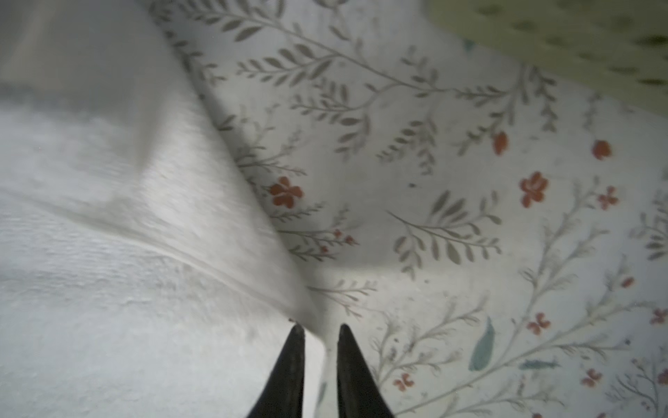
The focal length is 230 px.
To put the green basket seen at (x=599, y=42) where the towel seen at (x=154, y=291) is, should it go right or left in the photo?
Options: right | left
left
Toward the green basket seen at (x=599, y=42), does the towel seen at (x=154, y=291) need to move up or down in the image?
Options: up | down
up
